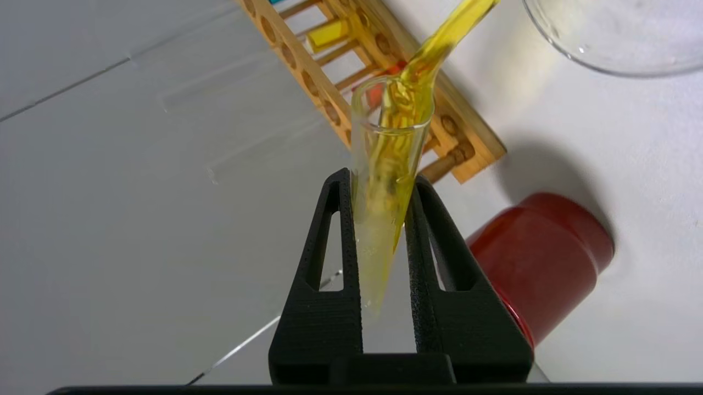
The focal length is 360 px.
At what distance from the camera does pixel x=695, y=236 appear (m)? Roughly 0.183m
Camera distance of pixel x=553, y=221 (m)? Roughly 0.229m
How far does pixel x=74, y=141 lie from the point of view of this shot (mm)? Roughly 447mm
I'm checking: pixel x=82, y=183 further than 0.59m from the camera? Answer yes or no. No
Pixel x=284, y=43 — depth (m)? Roughly 0.274m
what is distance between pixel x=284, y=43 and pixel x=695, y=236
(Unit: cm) Roughly 28.4cm
